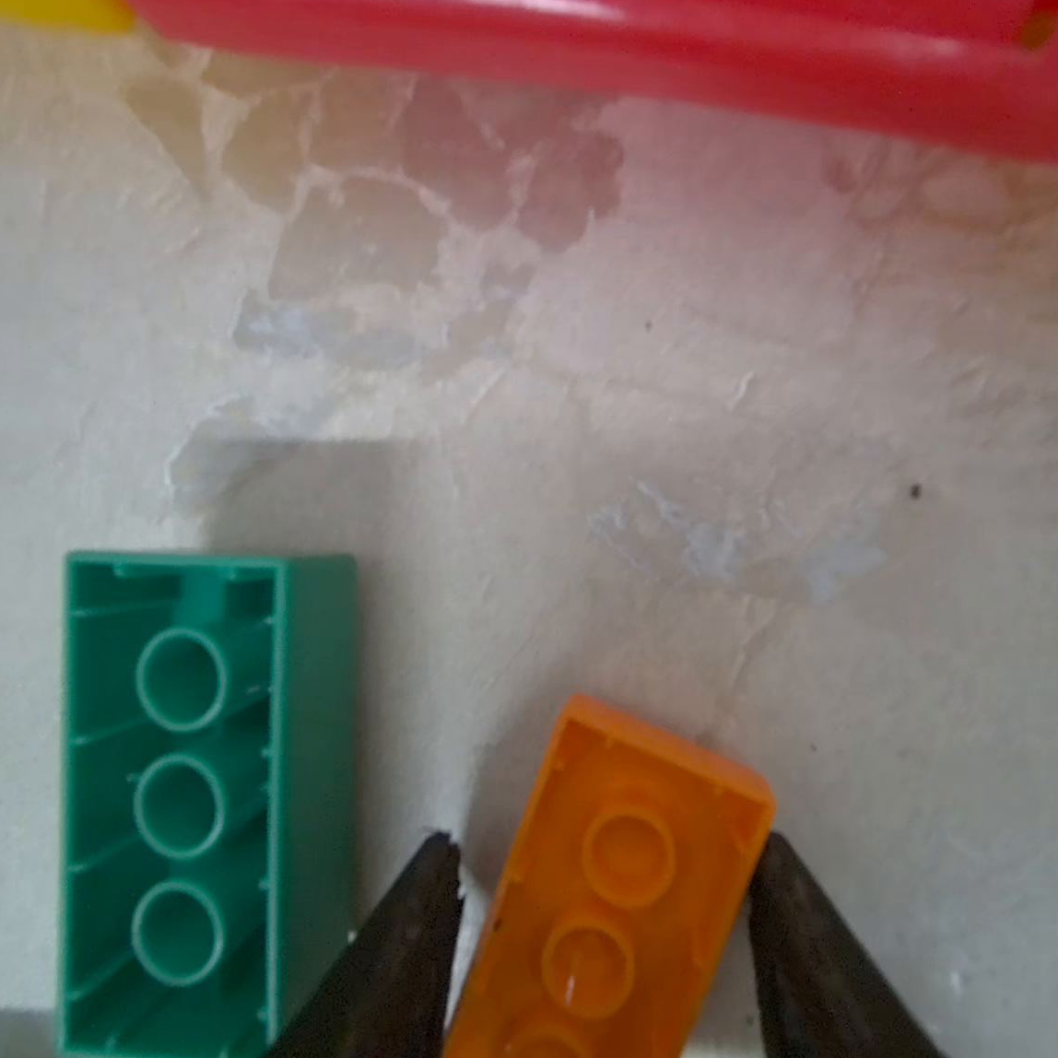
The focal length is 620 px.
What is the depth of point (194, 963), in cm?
8.6
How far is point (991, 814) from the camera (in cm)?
9.5
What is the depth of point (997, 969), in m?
0.094
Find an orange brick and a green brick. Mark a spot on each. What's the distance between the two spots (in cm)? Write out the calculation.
Orange brick: at (641, 838), depth ≈ 8.5 cm
Green brick: at (199, 646), depth ≈ 8.8 cm
Difference in the image plane ≈ 6.7 cm
Depth difference = 8.8 - 8.5 = 0.3 cm
Straight-line distance = √(difference in the image plane² + depth difference²) = √(6.7² + 0.3²) = 6.7 cm
